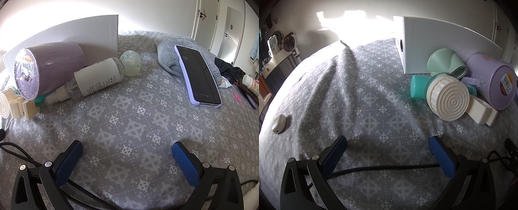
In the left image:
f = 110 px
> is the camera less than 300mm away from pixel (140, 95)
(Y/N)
Y
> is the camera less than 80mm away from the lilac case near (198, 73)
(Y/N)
N
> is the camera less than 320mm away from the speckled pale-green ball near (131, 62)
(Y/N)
Y
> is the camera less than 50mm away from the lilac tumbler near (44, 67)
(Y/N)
N
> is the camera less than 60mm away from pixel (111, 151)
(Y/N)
N
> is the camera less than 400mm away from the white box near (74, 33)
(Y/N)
Y
